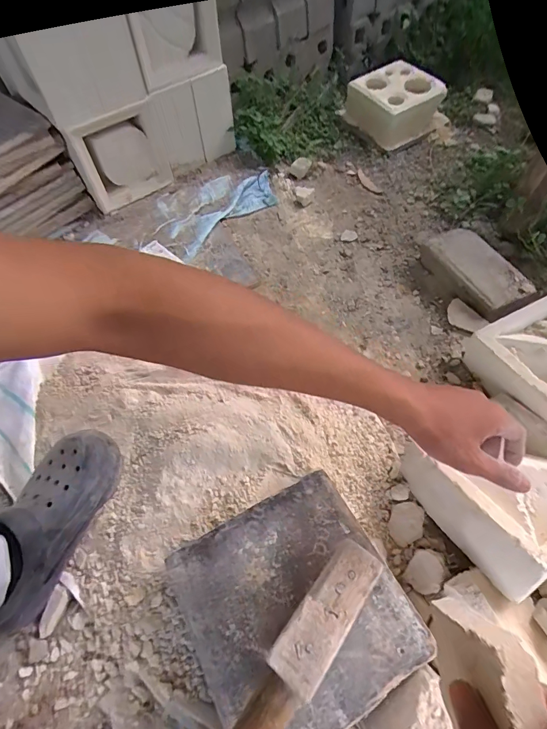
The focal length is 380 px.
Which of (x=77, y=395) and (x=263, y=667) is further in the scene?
(x=77, y=395)

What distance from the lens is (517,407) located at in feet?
1.907

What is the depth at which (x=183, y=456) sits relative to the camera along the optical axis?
546 millimetres

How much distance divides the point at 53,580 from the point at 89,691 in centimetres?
14.1

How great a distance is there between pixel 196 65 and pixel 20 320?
0.967 meters

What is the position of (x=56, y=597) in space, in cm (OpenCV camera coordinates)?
(-29.4, 31.5, 51.9)

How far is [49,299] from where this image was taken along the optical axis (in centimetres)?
18.5

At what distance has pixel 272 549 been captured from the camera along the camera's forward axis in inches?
19.37

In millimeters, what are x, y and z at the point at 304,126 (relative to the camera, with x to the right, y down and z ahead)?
(92, -700, 1129)

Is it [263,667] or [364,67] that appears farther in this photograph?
[364,67]

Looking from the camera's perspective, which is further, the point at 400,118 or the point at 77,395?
the point at 400,118

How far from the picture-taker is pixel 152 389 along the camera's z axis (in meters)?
0.622

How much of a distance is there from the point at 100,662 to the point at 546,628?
21.95 inches

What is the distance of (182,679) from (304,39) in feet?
4.856

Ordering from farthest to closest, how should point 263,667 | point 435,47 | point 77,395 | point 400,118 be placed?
point 435,47
point 400,118
point 77,395
point 263,667

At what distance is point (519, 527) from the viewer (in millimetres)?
440

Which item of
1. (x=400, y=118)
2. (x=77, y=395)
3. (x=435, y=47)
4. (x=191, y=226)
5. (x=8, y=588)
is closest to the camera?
(x=8, y=588)

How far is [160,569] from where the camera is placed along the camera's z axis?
509 millimetres

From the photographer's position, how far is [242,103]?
3.497ft

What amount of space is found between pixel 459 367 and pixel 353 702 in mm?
513

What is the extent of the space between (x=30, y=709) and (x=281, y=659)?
37.4cm

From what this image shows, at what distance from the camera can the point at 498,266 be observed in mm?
735

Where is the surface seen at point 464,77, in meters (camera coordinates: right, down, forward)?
(0.605, -0.906, 1.211)
